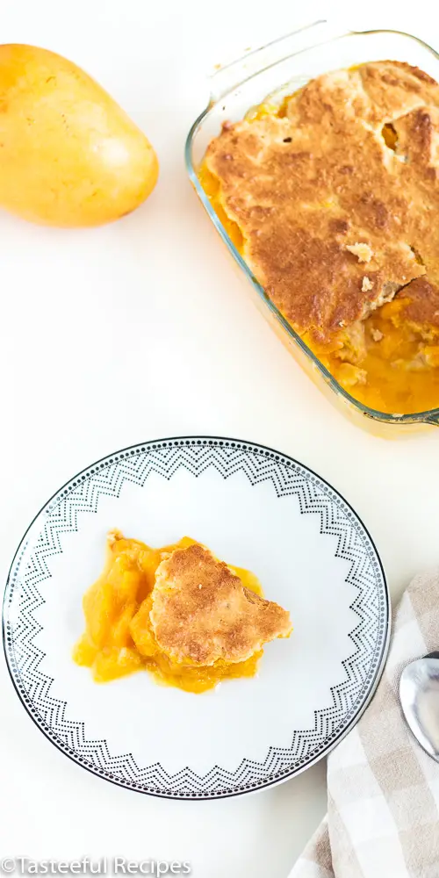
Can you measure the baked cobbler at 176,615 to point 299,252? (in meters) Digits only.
0.225
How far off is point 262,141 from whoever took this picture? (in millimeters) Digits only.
775
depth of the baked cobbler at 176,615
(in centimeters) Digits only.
73.3
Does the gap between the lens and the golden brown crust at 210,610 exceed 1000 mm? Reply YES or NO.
NO
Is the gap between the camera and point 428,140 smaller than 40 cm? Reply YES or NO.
NO
